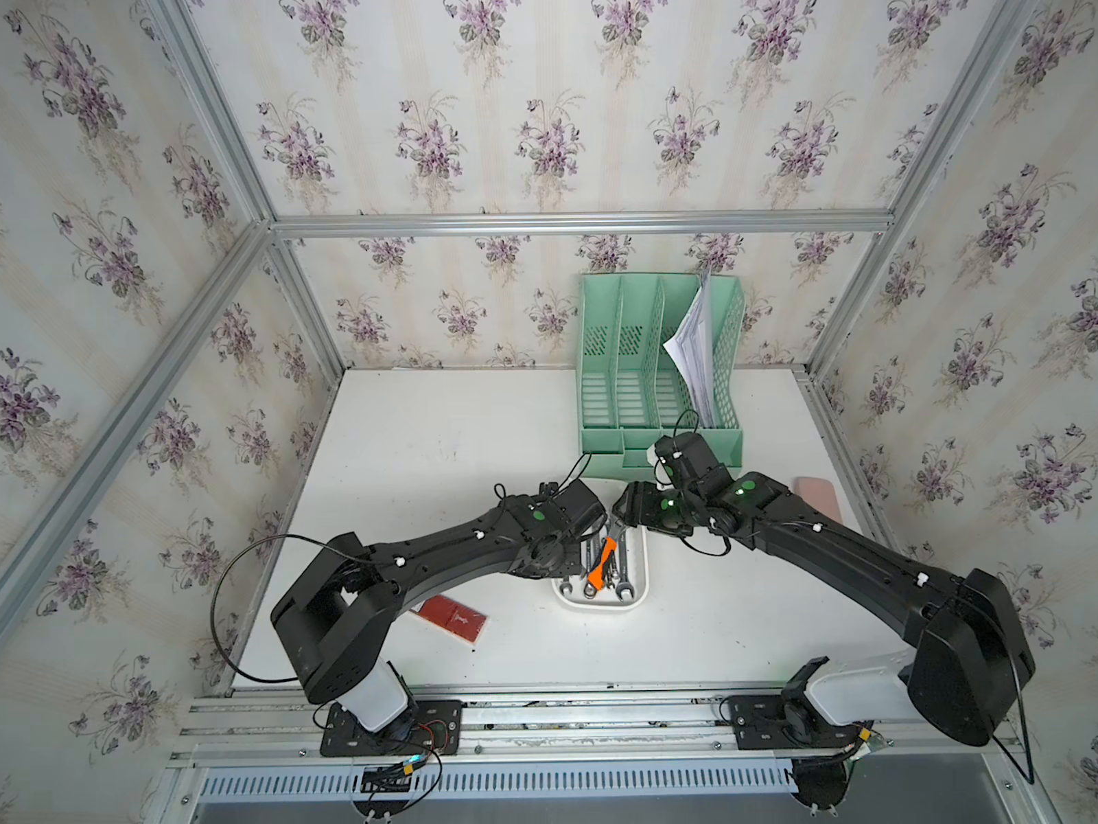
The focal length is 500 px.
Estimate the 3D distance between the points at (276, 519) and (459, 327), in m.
0.562
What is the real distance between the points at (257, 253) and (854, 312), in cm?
121.7
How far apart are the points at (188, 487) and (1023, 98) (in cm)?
138.6
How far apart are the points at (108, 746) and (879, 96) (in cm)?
146.7
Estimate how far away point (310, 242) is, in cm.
101.0
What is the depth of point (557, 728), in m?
0.757
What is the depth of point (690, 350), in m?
0.917
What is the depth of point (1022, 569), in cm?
74.0
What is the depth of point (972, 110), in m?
0.805
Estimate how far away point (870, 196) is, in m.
0.960
